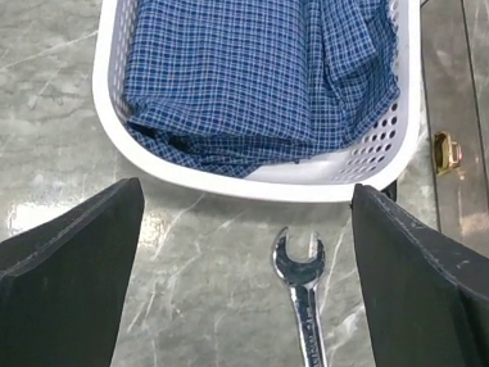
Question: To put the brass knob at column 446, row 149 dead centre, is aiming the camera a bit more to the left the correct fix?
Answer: No.

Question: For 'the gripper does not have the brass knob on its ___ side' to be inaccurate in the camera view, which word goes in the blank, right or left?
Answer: Right.

